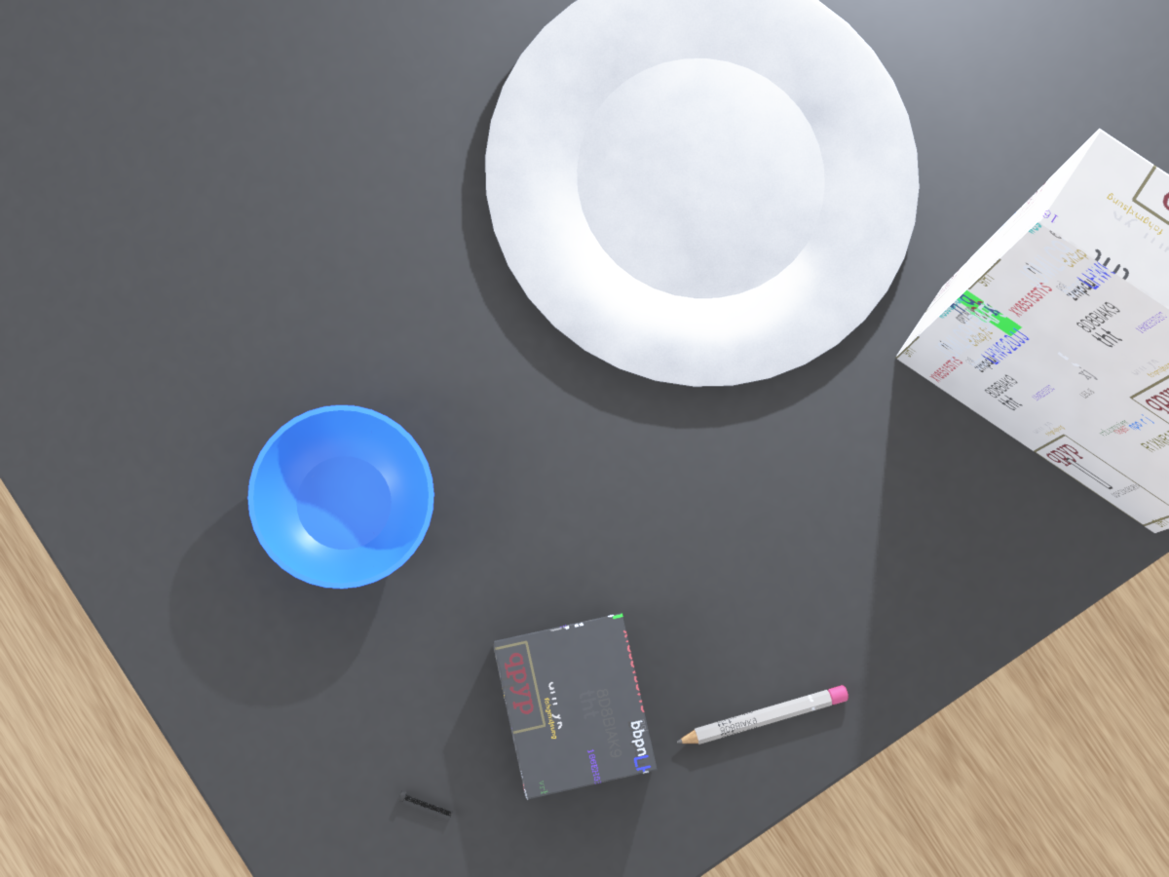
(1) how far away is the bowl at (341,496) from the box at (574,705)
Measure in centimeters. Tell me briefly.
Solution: Somewhere around 18.5cm.
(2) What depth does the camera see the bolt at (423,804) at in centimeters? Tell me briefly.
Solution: The camera is 117.2cm from the bolt at (423,804).
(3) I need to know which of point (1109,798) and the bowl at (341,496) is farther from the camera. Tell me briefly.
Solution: The farther one is point (1109,798).
